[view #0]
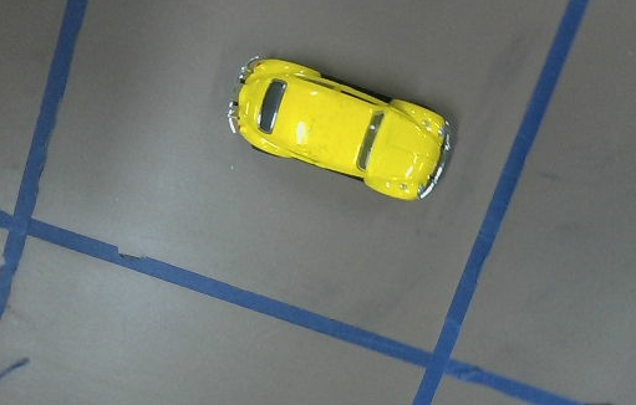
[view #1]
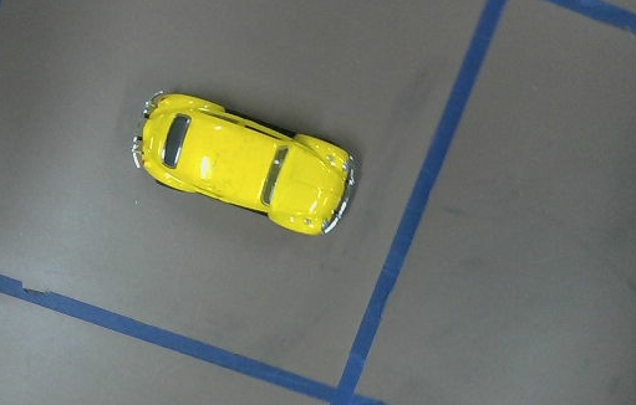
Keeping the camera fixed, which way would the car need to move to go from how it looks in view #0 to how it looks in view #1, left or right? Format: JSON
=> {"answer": "left"}
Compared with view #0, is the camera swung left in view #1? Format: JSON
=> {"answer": "no"}
